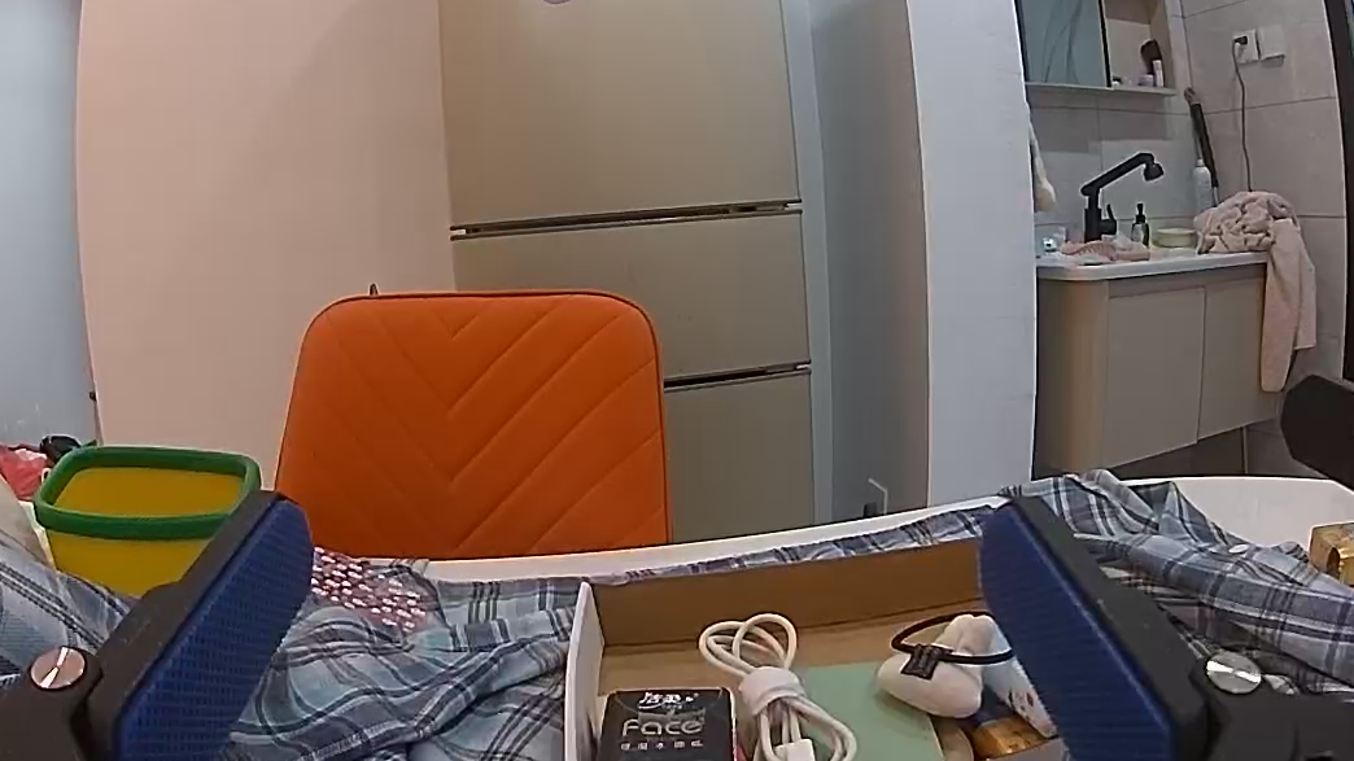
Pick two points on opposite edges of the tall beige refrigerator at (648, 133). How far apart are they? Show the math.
True size ≈ 50.8 cm
Opposite edges: (447, 145), (792, 125)
Apparent size = √((792 - 447)² + (145 - 125)²) = 346 px
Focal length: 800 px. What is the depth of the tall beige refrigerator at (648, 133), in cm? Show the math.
Depth = focal length × true size / apparent size = 800 × 50.8 / 346 = 117.5 cm
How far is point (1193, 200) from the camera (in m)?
1.80
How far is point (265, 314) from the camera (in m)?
1.55
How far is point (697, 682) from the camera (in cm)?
34.7
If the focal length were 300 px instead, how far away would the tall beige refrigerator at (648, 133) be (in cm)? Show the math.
Depth = focal length × true size / apparent size = 300 × 50.8 / 346 = 44.0 cm
